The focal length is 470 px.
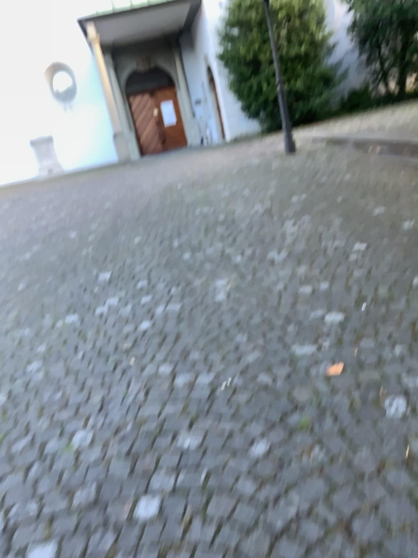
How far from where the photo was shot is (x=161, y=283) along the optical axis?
149 inches

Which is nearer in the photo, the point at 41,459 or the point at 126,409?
the point at 41,459

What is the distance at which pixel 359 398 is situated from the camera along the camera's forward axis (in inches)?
75.9

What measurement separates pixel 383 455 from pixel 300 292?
4.90 ft

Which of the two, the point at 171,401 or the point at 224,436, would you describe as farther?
the point at 171,401

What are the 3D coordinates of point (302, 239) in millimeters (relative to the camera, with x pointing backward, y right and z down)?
(-3982, 810, -283)

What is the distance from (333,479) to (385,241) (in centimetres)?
236

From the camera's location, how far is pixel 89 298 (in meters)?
3.78

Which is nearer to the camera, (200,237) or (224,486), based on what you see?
(224,486)

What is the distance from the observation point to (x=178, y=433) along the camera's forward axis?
1.97 meters

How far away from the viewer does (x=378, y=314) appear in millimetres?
2531

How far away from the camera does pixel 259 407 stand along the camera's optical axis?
2018mm

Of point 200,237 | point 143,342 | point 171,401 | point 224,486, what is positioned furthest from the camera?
point 200,237

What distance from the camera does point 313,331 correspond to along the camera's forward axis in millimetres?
2525

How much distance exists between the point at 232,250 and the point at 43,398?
2.17 meters

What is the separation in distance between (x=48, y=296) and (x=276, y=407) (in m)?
2.68

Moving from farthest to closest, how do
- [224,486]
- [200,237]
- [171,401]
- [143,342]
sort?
1. [200,237]
2. [143,342]
3. [171,401]
4. [224,486]

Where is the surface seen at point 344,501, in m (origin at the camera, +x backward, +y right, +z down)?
(-1.49, 0.44, 0.73)

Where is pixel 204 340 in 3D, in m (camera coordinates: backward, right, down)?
(-2.71, -0.02, 0.39)

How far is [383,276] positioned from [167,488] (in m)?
1.93

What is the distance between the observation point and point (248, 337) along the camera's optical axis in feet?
8.61

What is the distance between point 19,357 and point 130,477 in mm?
1563

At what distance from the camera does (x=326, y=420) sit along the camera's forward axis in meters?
1.84
